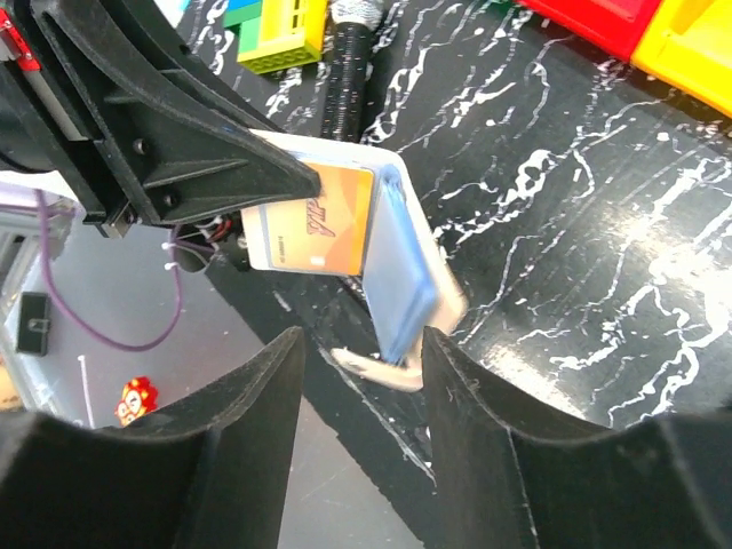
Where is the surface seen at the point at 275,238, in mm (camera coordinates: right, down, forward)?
(-51, -23, 252)

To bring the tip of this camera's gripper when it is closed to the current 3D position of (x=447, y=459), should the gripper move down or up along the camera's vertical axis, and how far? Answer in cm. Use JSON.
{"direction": "down", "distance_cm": 2.2}

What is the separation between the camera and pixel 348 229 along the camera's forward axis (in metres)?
0.242

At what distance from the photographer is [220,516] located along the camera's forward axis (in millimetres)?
67

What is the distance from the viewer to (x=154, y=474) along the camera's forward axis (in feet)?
0.159

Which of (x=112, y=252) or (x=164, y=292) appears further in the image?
(x=112, y=252)

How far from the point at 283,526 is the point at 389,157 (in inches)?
17.71

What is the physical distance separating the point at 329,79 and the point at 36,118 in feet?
1.082

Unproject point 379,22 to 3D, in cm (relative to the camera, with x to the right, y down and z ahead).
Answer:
(1.3, -26.4, 45.9)

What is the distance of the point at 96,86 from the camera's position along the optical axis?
170 mm

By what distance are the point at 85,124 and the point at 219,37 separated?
1.610 ft

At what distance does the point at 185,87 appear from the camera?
19.6cm

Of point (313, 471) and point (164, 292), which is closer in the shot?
point (313, 471)

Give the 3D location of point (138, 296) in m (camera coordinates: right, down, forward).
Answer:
(-0.325, 0.025, 0.637)

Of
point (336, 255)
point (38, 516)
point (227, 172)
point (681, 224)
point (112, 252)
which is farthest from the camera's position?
point (112, 252)

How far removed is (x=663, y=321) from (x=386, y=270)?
0.813 ft

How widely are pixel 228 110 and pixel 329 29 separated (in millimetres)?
358

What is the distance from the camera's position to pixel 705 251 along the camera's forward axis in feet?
1.068

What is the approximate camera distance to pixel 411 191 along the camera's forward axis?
0.202 metres

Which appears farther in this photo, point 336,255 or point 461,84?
point 461,84

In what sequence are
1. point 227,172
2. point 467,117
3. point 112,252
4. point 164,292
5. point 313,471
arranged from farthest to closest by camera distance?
point 112,252 > point 164,292 > point 313,471 > point 467,117 > point 227,172

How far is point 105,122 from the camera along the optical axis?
0.176m

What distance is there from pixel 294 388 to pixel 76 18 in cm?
14.7

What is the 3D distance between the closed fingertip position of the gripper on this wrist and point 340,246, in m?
0.111

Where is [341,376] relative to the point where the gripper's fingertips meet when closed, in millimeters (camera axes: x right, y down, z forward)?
(-25, 82, 318)

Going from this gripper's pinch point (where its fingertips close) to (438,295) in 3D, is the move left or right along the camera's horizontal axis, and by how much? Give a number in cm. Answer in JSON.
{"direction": "right", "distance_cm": 3.0}

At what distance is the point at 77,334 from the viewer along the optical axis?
0.709m
